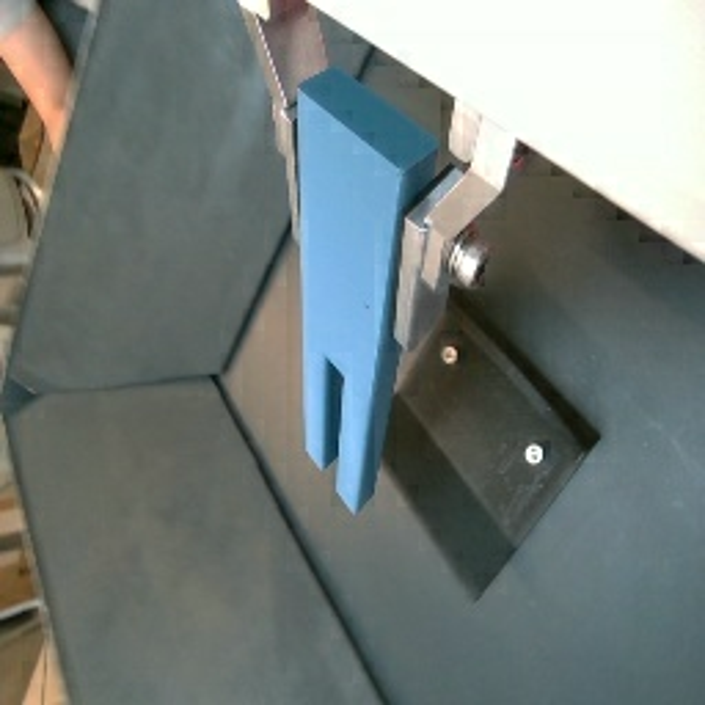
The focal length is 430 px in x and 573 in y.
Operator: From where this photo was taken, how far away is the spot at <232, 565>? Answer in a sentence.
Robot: The distance between the lens and the spot at <232, 565> is 38.8 cm.
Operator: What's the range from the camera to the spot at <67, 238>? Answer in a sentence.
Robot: The camera is separated from the spot at <67, 238> by 42.3 cm.
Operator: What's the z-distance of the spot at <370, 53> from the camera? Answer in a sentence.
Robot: The camera sees the spot at <370, 53> at a depth of 37.3 cm.
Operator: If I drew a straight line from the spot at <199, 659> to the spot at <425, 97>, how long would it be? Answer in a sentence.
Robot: Going straight from the spot at <199, 659> to the spot at <425, 97> covers 39.2 cm.
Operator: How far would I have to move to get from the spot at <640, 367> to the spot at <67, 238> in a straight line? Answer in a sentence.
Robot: The spot at <640, 367> and the spot at <67, 238> sit about 49.1 cm from each other.
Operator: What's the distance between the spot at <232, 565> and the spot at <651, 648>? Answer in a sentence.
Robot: The direct distance between the spot at <232, 565> and the spot at <651, 648> works out to 31.3 cm.
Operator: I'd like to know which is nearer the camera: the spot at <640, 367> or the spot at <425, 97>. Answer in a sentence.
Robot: Between the spot at <640, 367> and the spot at <425, 97>, the one closer to the camera is the spot at <640, 367>.
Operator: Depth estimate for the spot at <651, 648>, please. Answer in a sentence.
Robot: The image puts the spot at <651, 648> at a depth of 24.7 cm.
